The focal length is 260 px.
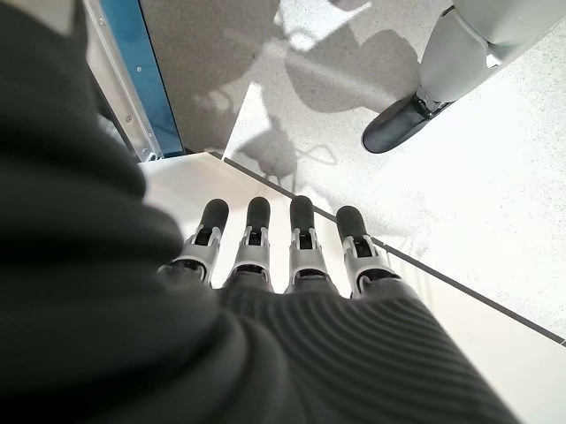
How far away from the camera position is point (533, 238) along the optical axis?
444 millimetres

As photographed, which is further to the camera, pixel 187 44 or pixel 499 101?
pixel 187 44

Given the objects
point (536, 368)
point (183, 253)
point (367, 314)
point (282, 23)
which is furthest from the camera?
point (282, 23)

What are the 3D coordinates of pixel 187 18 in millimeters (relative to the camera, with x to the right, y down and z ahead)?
(-149, -401, 535)

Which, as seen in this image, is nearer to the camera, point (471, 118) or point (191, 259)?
point (191, 259)

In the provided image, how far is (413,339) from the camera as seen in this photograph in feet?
0.201

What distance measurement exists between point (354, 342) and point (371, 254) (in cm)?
4.7

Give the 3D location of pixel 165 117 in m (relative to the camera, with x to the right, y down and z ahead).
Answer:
(-0.133, -0.137, 0.368)

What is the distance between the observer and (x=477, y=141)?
43.1 cm

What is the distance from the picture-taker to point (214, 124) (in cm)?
59.7

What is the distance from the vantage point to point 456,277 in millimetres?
512

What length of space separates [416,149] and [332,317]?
1.631ft

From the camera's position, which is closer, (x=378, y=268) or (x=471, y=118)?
(x=378, y=268)

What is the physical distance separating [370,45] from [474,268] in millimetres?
450

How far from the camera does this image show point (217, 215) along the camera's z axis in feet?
0.409

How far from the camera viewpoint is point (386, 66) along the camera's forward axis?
1.430ft

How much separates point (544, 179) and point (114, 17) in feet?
2.096

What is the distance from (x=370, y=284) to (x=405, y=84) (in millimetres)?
470

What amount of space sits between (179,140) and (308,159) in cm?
25.8

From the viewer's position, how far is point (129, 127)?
346mm

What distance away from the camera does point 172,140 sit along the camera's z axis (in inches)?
15.97

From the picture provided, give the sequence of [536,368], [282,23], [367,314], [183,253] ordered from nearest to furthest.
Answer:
[367,314] → [183,253] → [536,368] → [282,23]

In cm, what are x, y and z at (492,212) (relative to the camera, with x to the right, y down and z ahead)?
(40.8, -0.3, 45.6)
